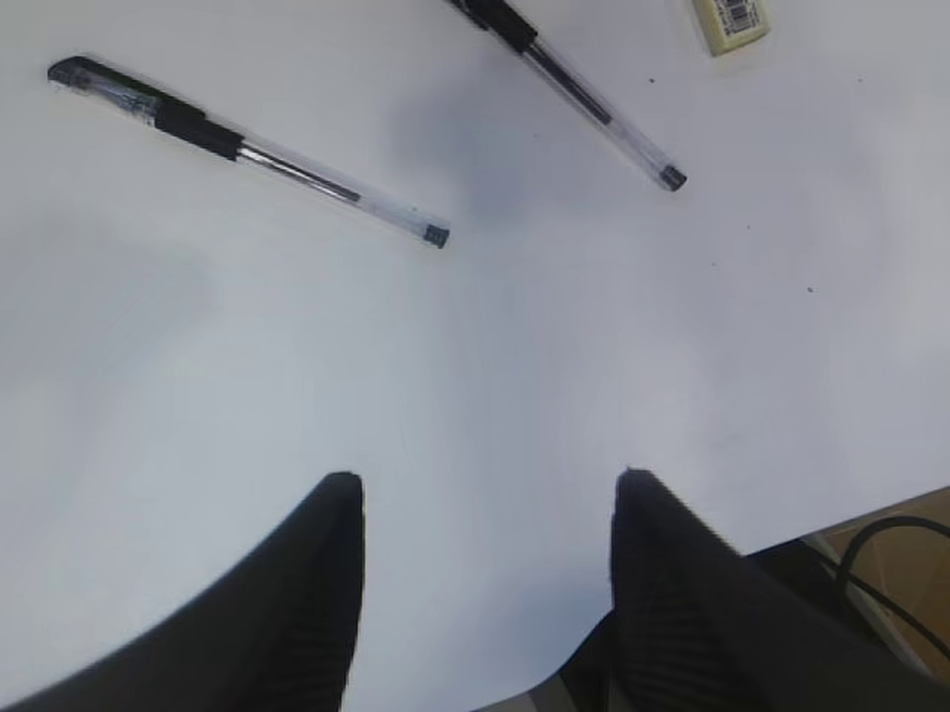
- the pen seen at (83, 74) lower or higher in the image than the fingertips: Higher
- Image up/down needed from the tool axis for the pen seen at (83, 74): Up
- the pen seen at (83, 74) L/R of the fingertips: Left
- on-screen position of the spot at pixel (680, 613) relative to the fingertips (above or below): Below
